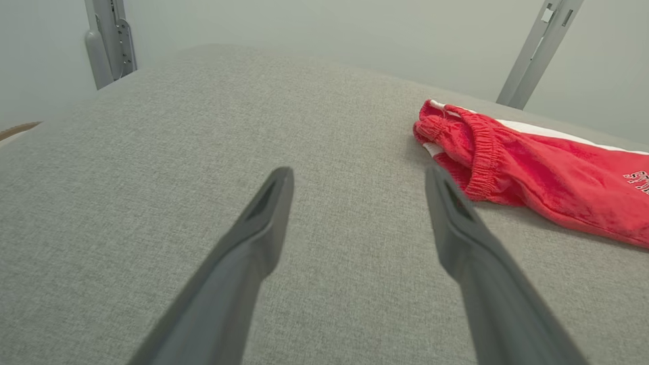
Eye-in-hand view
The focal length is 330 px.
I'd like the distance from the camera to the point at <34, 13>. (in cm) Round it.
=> 58 centimetres
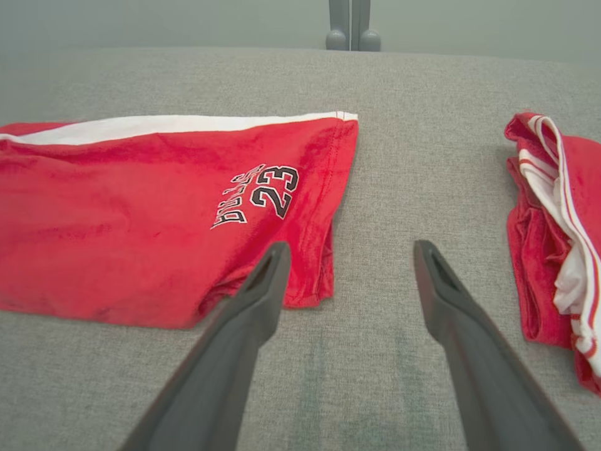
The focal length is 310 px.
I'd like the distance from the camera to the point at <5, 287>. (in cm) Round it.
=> 19 centimetres
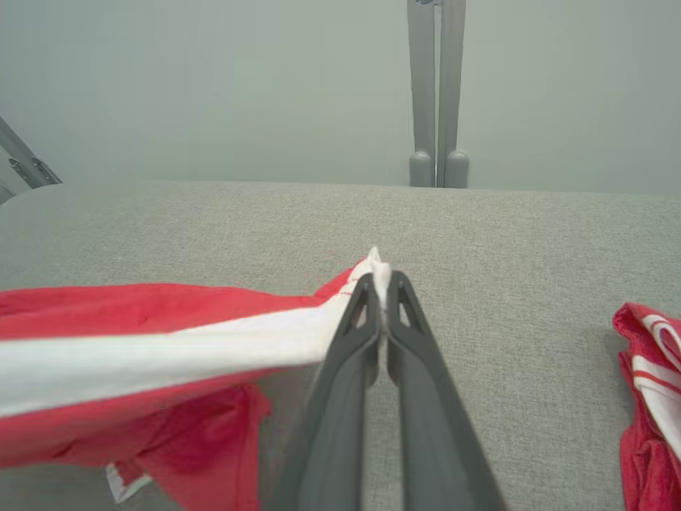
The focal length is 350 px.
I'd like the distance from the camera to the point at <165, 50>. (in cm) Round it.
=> 61 centimetres
